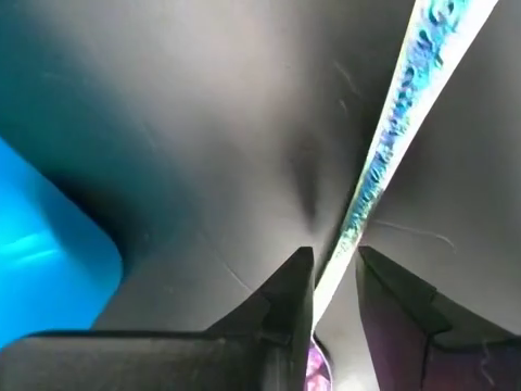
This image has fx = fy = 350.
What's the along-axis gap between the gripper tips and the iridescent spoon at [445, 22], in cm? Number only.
0.8
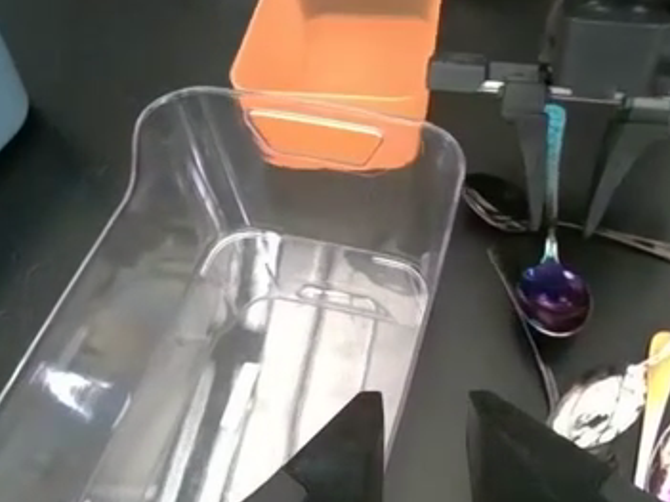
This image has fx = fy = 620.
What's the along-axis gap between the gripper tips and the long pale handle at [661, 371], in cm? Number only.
21.5
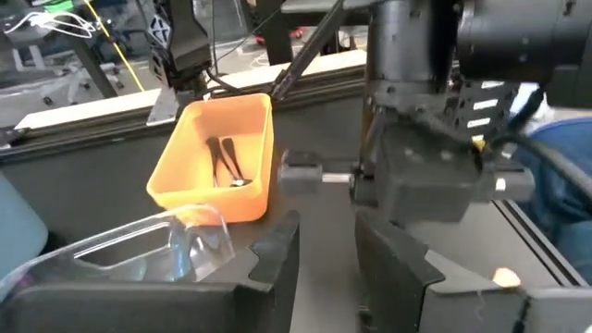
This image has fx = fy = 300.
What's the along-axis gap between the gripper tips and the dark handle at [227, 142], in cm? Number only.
36.0
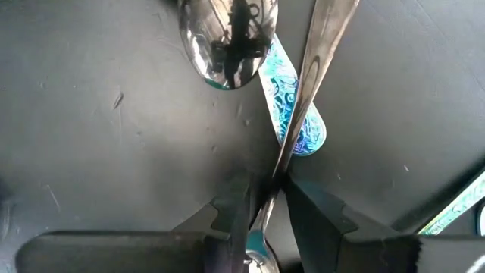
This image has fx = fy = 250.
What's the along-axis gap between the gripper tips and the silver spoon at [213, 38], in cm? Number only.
1.2
